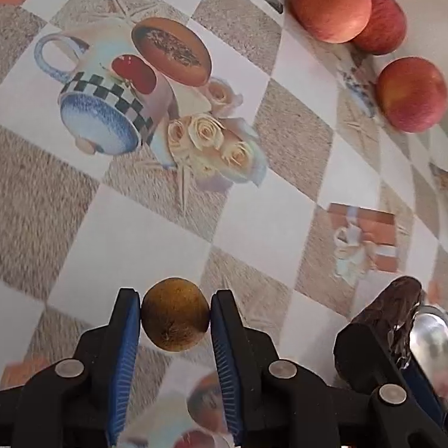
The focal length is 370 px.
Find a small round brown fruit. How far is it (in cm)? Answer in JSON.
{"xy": [176, 311], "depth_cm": 11.4}
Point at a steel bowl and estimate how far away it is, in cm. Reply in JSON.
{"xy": [431, 339], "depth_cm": 26.1}
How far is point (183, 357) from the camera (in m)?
0.167
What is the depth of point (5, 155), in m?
0.147
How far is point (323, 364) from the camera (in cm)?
21.1
